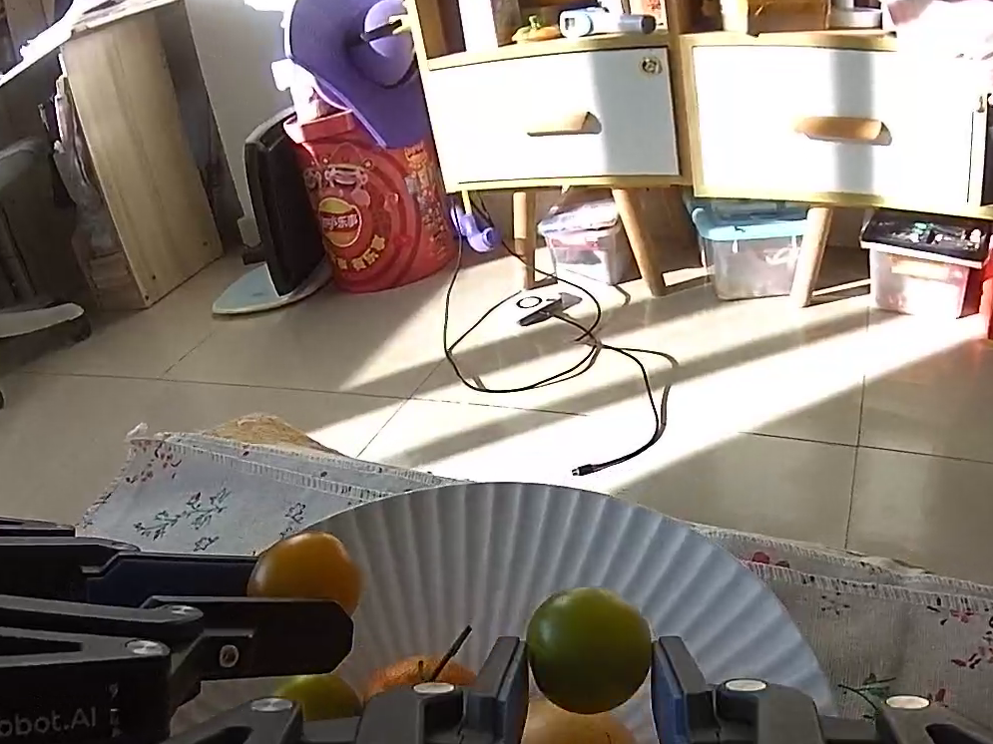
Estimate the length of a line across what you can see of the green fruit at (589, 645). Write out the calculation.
Actual size ≈ 2.5 cm
Edges: (589, 587), (589, 714)
Size in pixels = 714 − 587 = 127 px
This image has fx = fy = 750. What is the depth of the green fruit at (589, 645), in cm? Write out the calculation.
Distance = focal length × actual size ÷ size in pixels = 750 × 2.5 ÷ 127 = 14.8 cm
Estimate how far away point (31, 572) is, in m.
0.14
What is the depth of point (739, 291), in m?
1.08
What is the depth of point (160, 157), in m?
1.42
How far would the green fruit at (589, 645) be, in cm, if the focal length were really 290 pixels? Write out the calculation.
Distance = focal length × actual size ÷ size in pixels = 290 × 2.5 ÷ 127 = 5.7 cm
